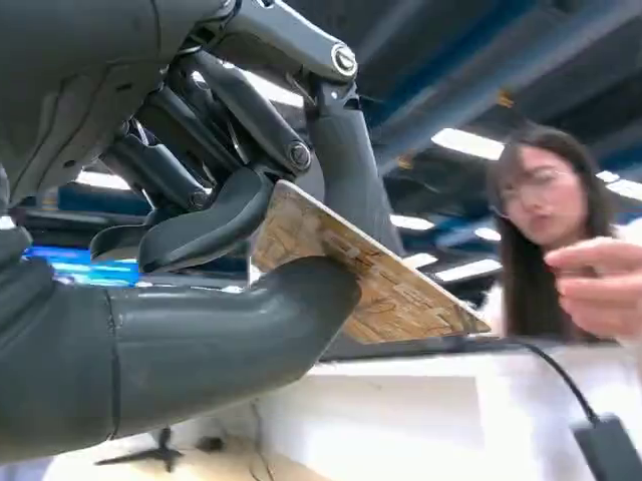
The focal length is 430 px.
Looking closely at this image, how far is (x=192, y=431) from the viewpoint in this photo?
1.121m

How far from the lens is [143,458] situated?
991mm

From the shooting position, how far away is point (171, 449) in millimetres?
1065

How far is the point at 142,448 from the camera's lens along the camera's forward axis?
103.1 centimetres
